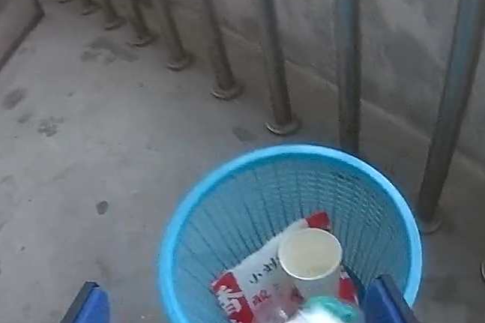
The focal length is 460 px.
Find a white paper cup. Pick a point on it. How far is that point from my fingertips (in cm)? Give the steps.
Where the fingertips would meet: at (238, 300), depth ≈ 12.9 cm
White paper cup: at (311, 255), depth ≈ 52.9 cm
Ahead = object depth - fingertip depth = 52.9 - 12.9 = 40.0 cm
Right of the fingertips ≈ 8.9 cm
Down from the fingertips ≈ 5.9 cm
Straight-line distance = √(ahead² + right² + down²) = √(40.0² + 8.9² + 5.9²) = 41.4 cm
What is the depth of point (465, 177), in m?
0.68
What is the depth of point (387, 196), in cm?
44.6
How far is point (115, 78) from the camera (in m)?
0.99
